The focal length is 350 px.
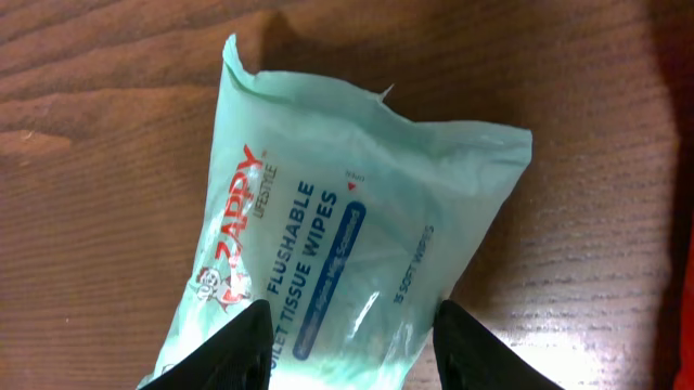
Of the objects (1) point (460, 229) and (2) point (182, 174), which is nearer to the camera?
(1) point (460, 229)

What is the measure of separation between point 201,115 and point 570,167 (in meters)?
0.116

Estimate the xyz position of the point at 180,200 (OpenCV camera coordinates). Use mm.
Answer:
(-63, 2, 131)

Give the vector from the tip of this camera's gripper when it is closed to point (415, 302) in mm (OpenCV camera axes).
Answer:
(18, -6, -3)

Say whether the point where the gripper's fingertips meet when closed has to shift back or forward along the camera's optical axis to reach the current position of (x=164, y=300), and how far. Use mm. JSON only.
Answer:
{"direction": "forward", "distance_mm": 47}

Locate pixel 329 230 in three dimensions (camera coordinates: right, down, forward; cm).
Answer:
(-0.5, 0.9, 8.9)

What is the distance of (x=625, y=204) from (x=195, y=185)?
0.132m

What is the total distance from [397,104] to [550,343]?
82 mm

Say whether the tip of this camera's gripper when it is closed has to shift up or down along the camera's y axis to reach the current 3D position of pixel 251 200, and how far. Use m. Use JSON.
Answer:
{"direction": "up", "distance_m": 0.032}

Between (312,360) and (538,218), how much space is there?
0.072 metres

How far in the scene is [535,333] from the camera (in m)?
0.101

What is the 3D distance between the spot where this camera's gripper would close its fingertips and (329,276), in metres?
0.015

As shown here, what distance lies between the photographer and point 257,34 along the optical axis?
111 mm

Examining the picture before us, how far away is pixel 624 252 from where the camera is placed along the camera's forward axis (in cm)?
9.1

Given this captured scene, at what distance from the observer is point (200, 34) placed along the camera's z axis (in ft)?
0.384

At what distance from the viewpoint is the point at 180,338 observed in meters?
0.105

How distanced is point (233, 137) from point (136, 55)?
0.065 m

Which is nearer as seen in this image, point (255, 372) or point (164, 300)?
point (255, 372)

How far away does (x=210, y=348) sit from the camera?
0.067 metres

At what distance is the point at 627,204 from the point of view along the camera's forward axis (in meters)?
0.089

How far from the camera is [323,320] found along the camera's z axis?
91 millimetres

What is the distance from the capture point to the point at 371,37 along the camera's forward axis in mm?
101

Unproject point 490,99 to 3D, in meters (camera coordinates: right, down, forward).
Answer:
(0.038, -0.026, 0.094)

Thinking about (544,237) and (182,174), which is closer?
(544,237)

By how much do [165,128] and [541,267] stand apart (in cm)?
13.2
